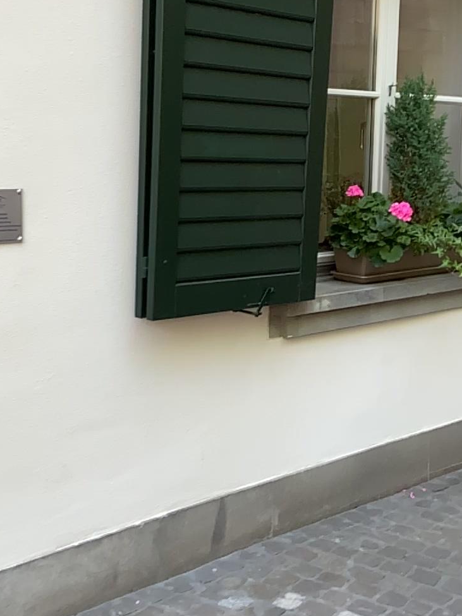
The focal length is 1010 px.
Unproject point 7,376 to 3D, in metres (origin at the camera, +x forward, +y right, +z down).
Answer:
(2.82, -0.62, 0.19)

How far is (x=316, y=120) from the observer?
3.43 metres

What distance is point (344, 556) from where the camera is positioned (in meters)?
3.52

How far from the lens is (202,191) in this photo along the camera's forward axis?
3.12m

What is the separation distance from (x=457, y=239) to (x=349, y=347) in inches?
26.6

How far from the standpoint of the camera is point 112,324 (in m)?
3.08

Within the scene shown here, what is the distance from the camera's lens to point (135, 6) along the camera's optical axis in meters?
2.93

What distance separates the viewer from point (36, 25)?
2727mm

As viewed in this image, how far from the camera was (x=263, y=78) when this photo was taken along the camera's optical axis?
3228 mm

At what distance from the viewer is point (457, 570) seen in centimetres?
345

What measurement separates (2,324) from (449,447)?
235 cm

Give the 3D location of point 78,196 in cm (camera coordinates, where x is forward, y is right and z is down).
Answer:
(292, -44, -32)

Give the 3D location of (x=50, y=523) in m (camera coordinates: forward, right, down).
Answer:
(2.99, -0.53, 0.63)

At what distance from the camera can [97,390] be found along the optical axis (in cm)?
307
